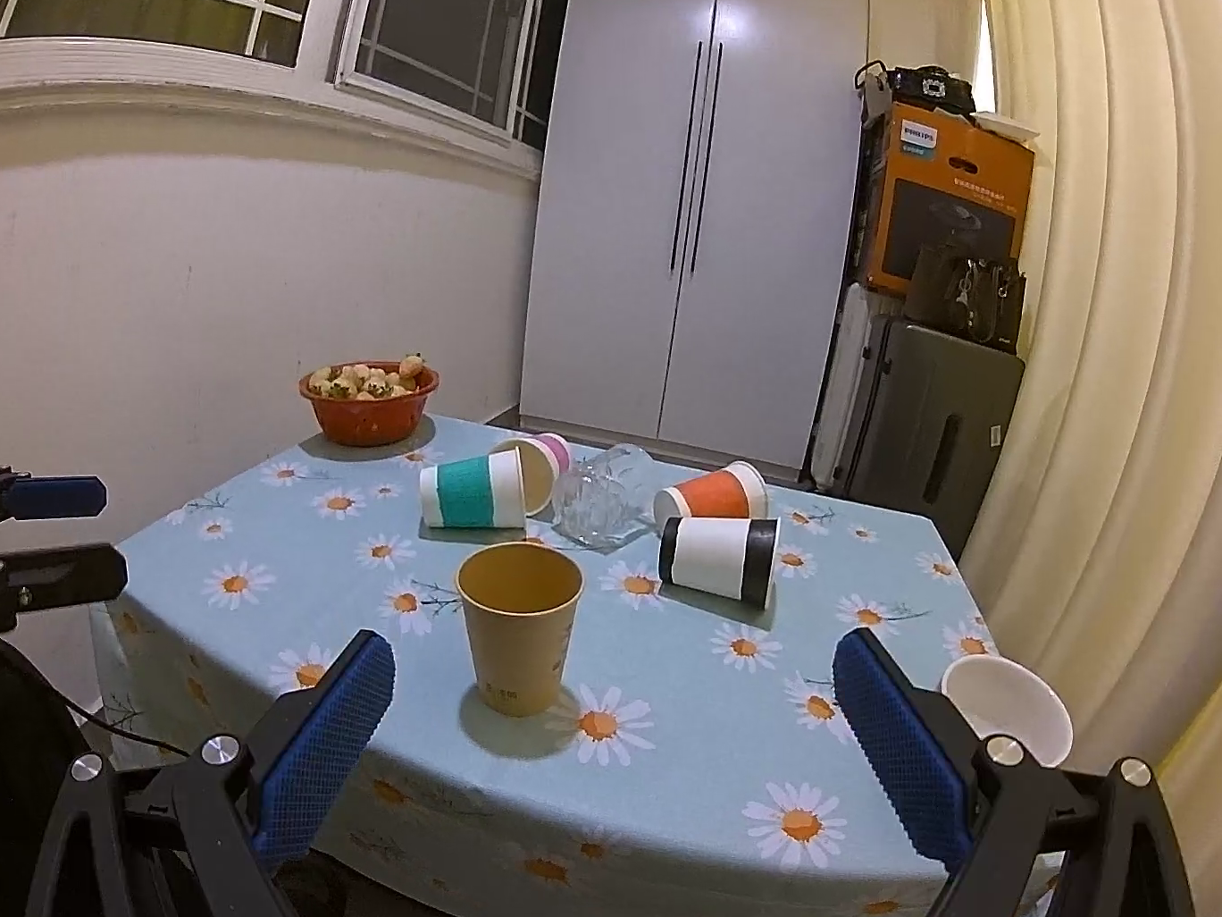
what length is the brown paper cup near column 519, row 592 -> 0.101 m
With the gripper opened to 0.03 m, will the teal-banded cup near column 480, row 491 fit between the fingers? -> No
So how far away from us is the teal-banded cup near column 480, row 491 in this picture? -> 0.464 m
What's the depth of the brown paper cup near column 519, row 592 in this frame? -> 0.321 m
